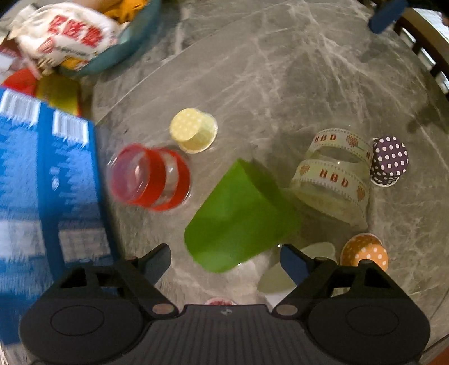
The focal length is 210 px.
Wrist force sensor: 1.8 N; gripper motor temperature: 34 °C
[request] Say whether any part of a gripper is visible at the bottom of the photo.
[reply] Yes, it is.
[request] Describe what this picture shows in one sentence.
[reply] A dark gripper reaches over a grey marbled surface holding a green faceted object, a red cylinder, a small yellow piece and other colorful items, with a blue ridged object along the left.
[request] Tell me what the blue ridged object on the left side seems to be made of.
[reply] It seems to be made of plastic.
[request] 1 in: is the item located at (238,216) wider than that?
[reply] yes
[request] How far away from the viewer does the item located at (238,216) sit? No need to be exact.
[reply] 6 in
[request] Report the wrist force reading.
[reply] 1.8 N
